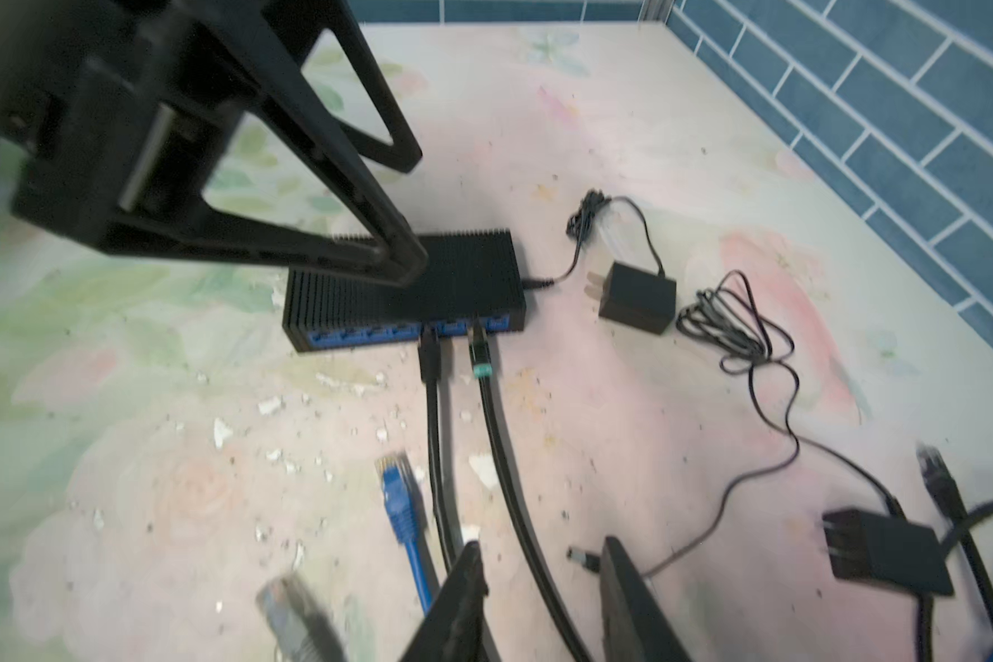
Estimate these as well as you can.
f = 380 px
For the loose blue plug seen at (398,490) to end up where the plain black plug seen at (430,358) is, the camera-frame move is 0.8 cm right, 6.2 cm up and 3.1 cm forward.
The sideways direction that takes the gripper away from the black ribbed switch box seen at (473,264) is right.
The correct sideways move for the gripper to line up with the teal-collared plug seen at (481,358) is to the left.
